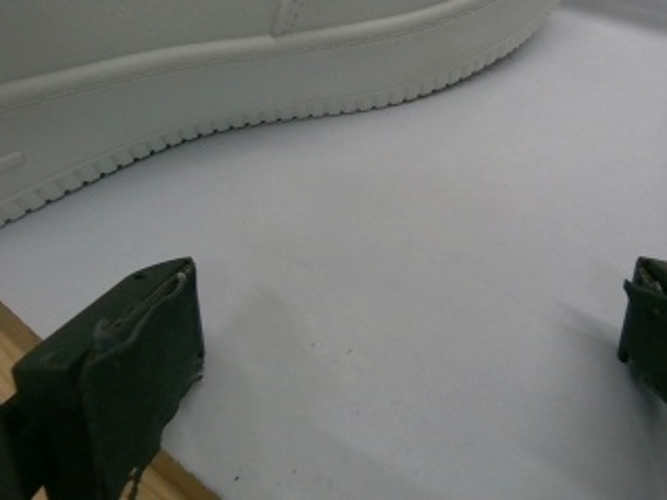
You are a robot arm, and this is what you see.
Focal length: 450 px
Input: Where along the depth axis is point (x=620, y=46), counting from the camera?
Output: approx. 166 millimetres
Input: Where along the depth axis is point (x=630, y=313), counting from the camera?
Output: approx. 77 millimetres
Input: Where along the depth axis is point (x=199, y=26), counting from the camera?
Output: approx. 115 millimetres
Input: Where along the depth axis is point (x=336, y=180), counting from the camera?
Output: approx. 133 millimetres
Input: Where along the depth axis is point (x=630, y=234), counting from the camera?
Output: approx. 113 millimetres
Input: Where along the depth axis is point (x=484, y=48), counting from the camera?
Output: approx. 150 millimetres
